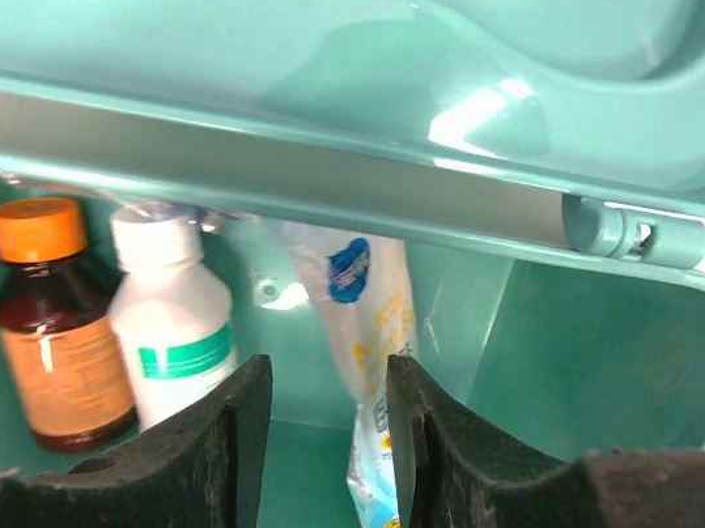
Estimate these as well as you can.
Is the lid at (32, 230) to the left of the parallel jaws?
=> Yep.
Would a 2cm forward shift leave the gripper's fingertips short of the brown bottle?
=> Yep.
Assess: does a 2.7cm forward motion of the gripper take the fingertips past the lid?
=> Nope.
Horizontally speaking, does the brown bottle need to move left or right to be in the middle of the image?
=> Right.
